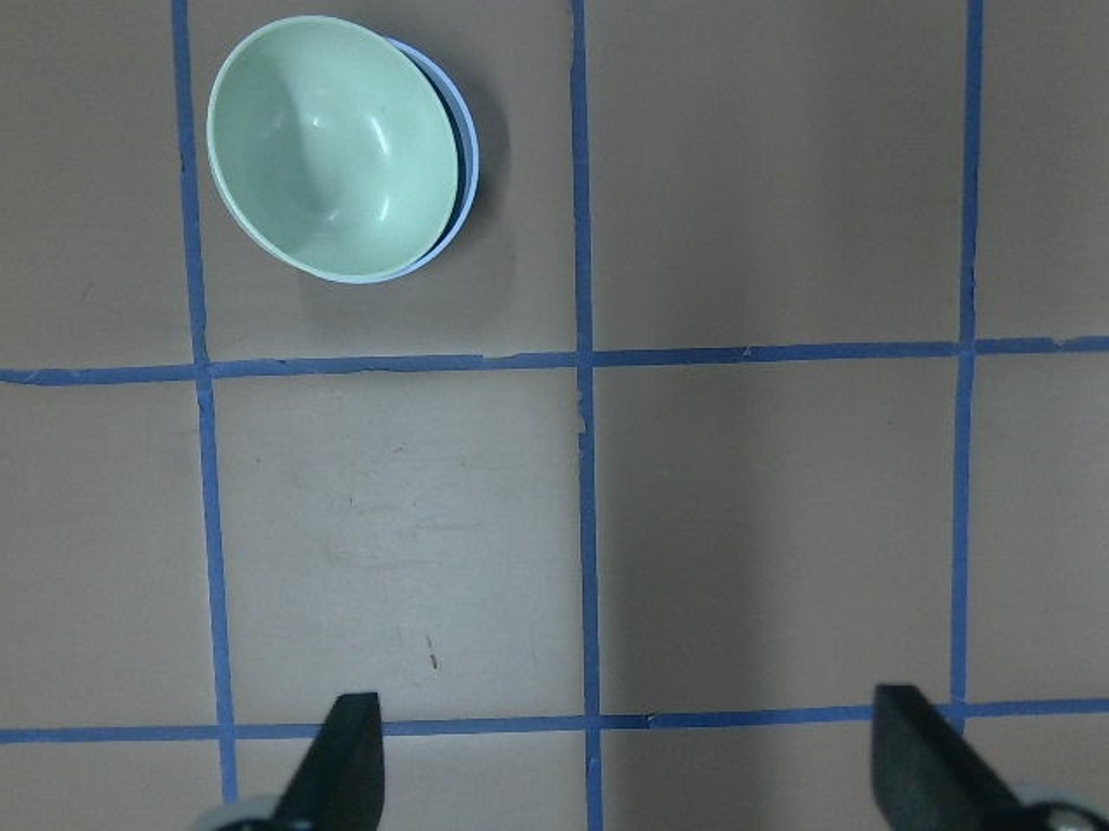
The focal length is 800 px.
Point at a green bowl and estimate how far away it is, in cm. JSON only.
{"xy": [333, 154], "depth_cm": 48.1}
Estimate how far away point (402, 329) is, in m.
0.51
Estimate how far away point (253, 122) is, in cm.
44.5
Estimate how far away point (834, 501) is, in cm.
51.6
